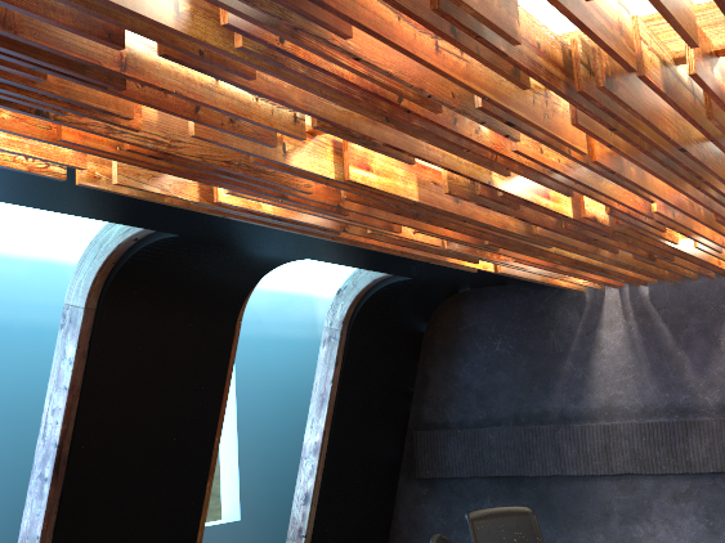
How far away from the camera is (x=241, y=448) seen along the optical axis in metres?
10.4

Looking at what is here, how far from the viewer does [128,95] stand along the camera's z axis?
3.45m

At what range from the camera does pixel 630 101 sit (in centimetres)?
398

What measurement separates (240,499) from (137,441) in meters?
2.89

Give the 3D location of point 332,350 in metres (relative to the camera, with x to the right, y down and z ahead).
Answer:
(-0.26, 0.68, 9.91)

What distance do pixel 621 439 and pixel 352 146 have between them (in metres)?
6.22

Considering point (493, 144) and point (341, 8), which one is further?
point (493, 144)

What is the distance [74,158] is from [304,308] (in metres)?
7.44

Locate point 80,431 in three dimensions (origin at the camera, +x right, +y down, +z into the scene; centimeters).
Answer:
(-177, 100, 710)

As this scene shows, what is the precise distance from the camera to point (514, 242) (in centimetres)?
729

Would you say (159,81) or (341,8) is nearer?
(341,8)

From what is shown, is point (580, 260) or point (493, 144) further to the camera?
point (580, 260)

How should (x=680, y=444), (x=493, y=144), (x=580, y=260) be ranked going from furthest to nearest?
1. (x=680, y=444)
2. (x=580, y=260)
3. (x=493, y=144)

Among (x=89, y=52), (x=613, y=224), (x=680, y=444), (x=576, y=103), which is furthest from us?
(x=680, y=444)

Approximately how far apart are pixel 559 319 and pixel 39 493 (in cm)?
539

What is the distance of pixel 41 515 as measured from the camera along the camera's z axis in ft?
22.9

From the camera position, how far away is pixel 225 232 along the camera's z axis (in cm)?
680

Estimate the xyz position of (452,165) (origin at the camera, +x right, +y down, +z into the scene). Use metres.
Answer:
(0.38, -0.46, 4.84)

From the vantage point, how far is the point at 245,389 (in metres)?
10.6

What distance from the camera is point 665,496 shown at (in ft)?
33.3

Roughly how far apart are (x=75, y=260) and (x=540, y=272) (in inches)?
143

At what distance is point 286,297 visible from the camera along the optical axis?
11424mm

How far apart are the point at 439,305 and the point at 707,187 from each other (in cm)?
564
